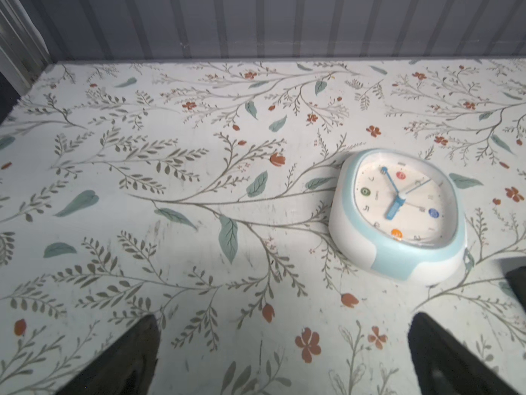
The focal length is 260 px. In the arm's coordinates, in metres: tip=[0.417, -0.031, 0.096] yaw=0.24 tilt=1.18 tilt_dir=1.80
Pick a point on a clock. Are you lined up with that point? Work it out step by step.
Clock: at (398, 211)
Going straight down, the gripper lands at: (278, 365)
Offset right in the picture ≈ 0.090 m
Offset up in the picture ≈ 0.086 m
Picture right, in the arm's axes = (cos(yaw), sin(yaw)) = (cos(0.24), sin(0.24)) = (0.971, 0.238)
Picture up, in the arm's axes = (-sin(yaw), cos(yaw)) = (-0.238, 0.971)
Move = offset right · picture right + offset up · picture up = 0.090 · (0.971, 0.238) + 0.086 · (-0.238, 0.971) = (0.067, 0.105) m
New position = tip + move = (0.417, -0.031) + (0.067, 0.105) = (0.484, 0.074) m
Length of the move = √(0.067² + 0.105²) = 0.125 m
Lined up (within 0.02 m)? 0.125 ≥ 0.02, so no
